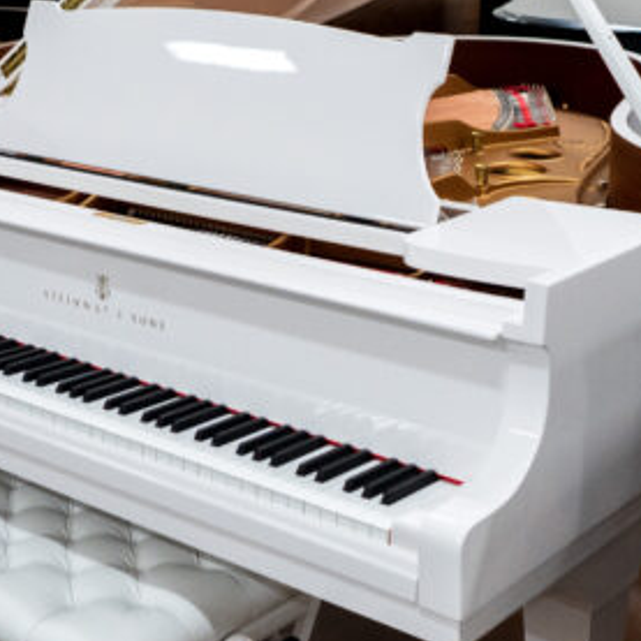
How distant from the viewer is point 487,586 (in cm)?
150

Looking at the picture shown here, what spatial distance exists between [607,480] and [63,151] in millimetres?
971

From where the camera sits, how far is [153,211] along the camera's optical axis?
2.24 meters

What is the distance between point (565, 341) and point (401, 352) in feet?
0.67

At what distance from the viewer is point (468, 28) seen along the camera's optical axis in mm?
5585

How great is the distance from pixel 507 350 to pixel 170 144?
0.68m

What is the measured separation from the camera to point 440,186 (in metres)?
2.20

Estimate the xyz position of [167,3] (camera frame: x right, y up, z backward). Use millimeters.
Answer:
(-267, 554, -2441)

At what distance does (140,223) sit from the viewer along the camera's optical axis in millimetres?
1937

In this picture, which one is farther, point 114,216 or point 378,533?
point 114,216

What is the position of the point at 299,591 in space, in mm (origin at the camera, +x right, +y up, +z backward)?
(-27, -336, -1797)

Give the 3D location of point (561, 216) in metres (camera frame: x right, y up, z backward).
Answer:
(0.29, 0.13, -1.74)

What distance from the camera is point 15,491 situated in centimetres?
204

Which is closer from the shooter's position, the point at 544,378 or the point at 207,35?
the point at 544,378

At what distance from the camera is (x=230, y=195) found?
6.76 ft

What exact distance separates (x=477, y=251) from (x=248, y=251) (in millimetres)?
333

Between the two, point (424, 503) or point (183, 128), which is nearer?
point (424, 503)

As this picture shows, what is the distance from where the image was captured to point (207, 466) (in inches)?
66.6

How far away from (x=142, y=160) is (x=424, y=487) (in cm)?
69

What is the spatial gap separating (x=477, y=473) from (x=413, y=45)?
21.3 inches

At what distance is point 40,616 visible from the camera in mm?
1702
